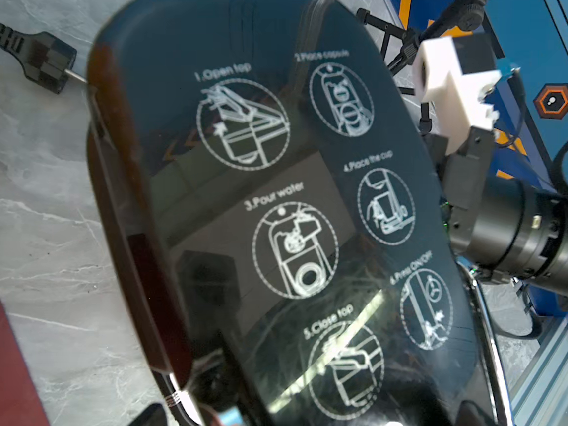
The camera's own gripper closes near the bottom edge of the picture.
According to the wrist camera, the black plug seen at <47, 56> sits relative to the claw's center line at 0.08 m up.
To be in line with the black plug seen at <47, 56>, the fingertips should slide 0.20 m to the left.
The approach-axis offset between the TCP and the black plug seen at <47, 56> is 0.21 m.
